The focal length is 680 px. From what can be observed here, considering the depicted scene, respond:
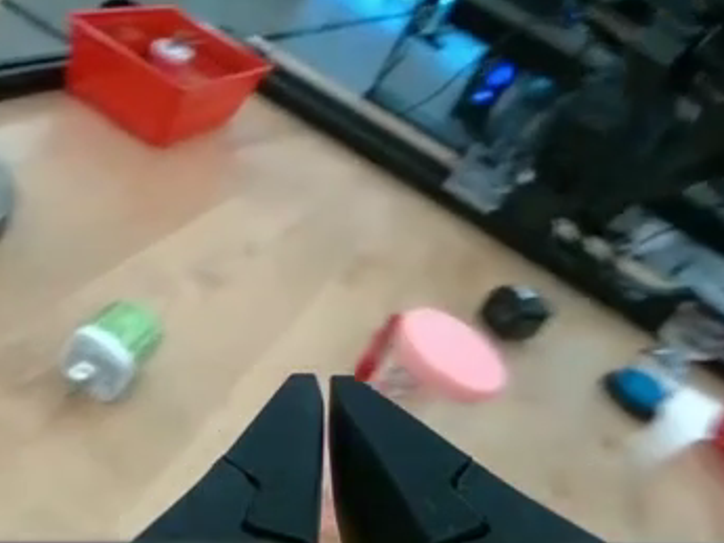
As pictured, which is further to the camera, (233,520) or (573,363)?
(573,363)

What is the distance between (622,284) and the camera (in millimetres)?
671

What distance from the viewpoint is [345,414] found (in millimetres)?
91

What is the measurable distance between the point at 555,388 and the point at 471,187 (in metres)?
0.259

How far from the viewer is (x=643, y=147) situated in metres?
0.382

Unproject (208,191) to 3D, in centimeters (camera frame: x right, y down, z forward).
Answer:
(-11.0, -5.7, 47.5)

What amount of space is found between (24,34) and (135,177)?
2613 millimetres

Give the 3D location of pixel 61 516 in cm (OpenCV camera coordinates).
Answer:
(-10.8, 8.9, 23.0)

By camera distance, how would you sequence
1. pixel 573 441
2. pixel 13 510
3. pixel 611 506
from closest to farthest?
1. pixel 13 510
2. pixel 611 506
3. pixel 573 441

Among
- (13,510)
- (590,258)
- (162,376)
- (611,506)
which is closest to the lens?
(13,510)

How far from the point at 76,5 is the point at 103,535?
340.3cm

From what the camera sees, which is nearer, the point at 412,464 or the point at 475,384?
the point at 412,464

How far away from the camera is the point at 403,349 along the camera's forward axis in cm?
25.4

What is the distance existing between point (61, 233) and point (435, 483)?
335mm

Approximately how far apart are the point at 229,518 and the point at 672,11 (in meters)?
0.381

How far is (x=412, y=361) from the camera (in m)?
0.250

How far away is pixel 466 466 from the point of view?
76 mm

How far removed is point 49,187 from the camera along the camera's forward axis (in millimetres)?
383

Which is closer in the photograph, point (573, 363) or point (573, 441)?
point (573, 441)

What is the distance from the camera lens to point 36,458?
24.2cm

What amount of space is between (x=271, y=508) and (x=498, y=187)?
2.230ft

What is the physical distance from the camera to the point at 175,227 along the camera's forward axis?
41.6 cm

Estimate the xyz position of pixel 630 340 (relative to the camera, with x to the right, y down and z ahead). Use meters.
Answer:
(0.229, 0.061, 0.630)
